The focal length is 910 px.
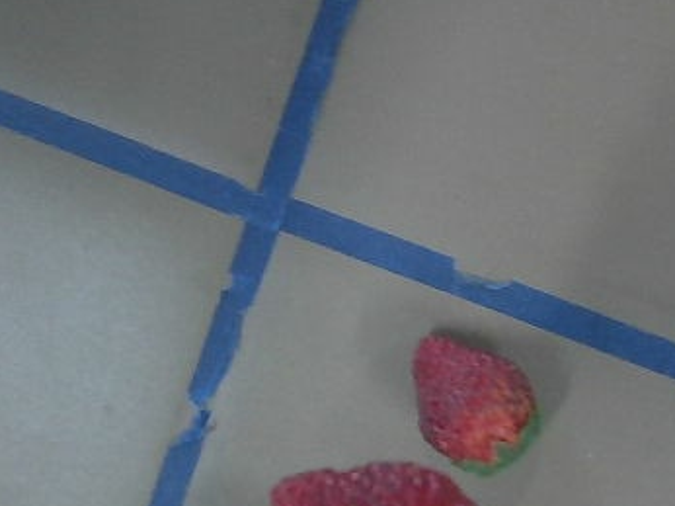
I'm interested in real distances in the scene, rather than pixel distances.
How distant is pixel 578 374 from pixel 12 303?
165 mm

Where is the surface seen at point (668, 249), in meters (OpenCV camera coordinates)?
(0.089, -0.001, 0.246)

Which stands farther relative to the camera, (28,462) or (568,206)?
(28,462)

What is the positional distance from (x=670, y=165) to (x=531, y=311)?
0.175 ft

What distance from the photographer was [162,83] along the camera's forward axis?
25.0cm

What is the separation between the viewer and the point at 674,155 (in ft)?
0.79

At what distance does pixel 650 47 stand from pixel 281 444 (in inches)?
5.88

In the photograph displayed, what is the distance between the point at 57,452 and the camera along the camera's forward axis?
0.894 ft

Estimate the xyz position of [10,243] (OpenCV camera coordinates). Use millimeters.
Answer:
(-95, -3, 262)

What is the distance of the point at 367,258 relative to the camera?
9.99 inches

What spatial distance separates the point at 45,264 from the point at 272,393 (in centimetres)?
7.6

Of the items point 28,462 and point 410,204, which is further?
point 28,462

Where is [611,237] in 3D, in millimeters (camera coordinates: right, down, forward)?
(74, -4, 247)

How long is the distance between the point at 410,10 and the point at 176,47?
2.51 inches

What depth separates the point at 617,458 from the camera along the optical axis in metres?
0.26

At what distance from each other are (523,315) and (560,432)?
0.04 m

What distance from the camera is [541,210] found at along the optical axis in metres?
0.25

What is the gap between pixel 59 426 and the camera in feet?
0.89

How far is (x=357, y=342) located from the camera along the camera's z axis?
259 mm

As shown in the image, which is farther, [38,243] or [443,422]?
[38,243]

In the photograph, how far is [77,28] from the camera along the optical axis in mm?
250
